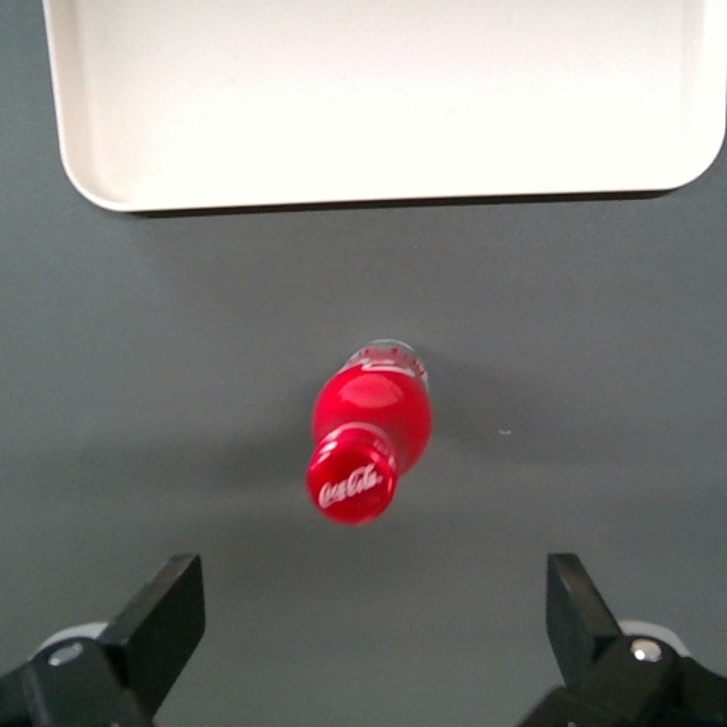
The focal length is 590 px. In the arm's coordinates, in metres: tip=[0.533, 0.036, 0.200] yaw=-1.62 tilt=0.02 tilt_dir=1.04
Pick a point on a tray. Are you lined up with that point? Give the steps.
Tray: pixel (202, 102)
Spot straight below the gripper: (376, 521)
Gap right in the picture ~ -0.109 m
Gap up in the picture ~ 0.185 m
Picture right, in the arm's axes = (cos(yaw), sin(yaw)) = (cos(-1.62), sin(-1.62)) = (-0.049, -0.999)
Picture up, in the arm's axes = (-sin(yaw), cos(yaw)) = (0.999, -0.049)
Move = gap right * picture right + gap up * picture up = -0.109 * (-0.049, -0.999) + 0.185 * (0.999, -0.049) = (0.190, 0.100) m
Target = tip + move = (0.533, 0.036) + (0.190, 0.100) = (0.723, 0.136) m
Distance to move = sqrt(0.190**2 + 0.100**2) = 0.215 m
Lined up (within 0.02 m)? 0.215 >= 0.02, so no
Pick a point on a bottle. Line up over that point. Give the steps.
Bottle: pixel (373, 412)
Spot straight below the gripper: (376, 521)
Gap right in the picture ~ -0.003 m
Gap up in the picture ~ 0.027 m
Picture right, in the arm's axes = (cos(yaw), sin(yaw)) = (cos(-1.62), sin(-1.62)) = (-0.049, -0.999)
Picture up, in the arm's axes = (-sin(yaw), cos(yaw)) = (0.999, -0.049)
Move = gap right * picture right + gap up * picture up = -0.003 * (-0.049, -0.999) + 0.027 * (0.999, -0.049) = (0.027, 0.002) m
Target = tip + move = (0.533, 0.036) + (0.027, 0.002) = (0.560, 0.038) m
Distance to move = sqrt(0.027**2 + 0.002**2) = 0.027 m
Already lined up (within 0.02 m)? 0.027 >= 0.02, so no
